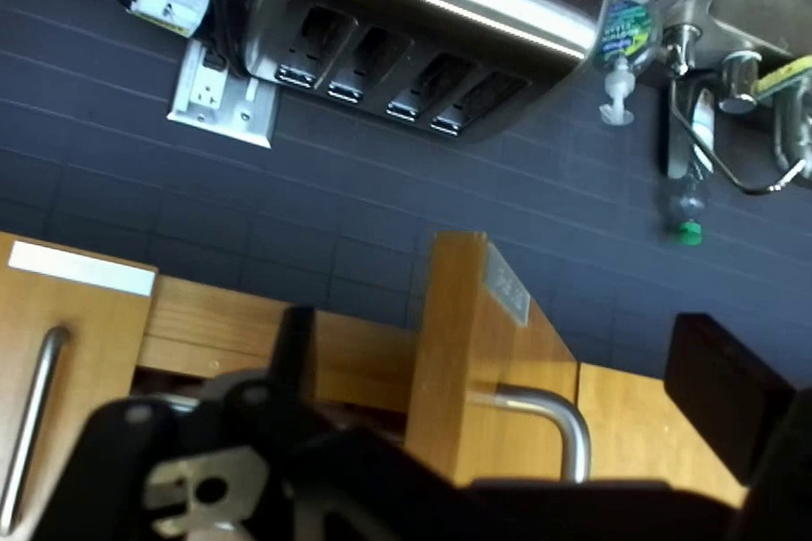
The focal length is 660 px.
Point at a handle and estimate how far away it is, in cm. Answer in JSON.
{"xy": [55, 340], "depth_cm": 34.1}
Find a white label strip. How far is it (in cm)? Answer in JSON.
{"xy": [35, 259], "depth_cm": 37.0}
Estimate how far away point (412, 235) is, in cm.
78.8
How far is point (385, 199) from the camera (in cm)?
78.3
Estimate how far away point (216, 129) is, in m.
0.725
